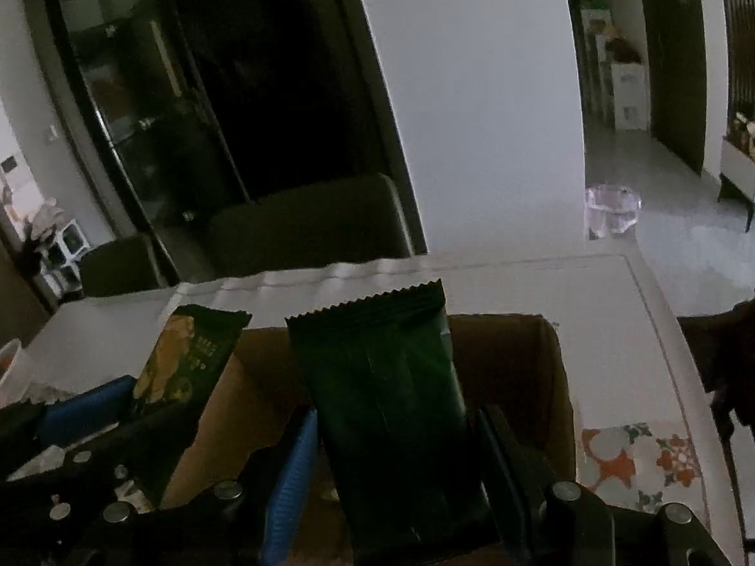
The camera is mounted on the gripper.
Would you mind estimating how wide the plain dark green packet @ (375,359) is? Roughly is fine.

4 cm, roughly.

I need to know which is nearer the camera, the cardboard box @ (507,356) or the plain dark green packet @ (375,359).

The plain dark green packet is in front.

